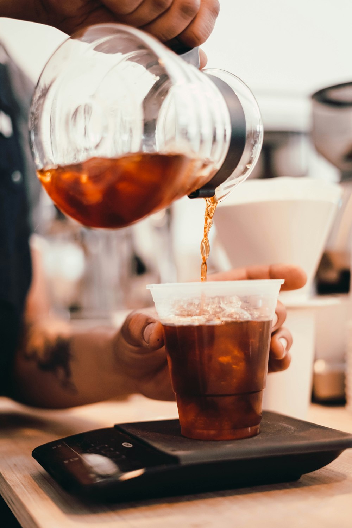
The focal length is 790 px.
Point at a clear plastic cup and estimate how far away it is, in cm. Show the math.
Position in the image: (218, 352)
Edges: (214, 281), (221, 438)
Span in the image = √((221 − 214)² + (438 − 281)²) = 157 px
True span ≈ 10.6 cm
Distance = focal length × true span / span in the image = 790 × 10.6 / 157 = 53.3 cm
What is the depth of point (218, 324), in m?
0.524
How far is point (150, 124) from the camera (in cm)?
54.3
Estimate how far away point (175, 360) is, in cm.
54.4
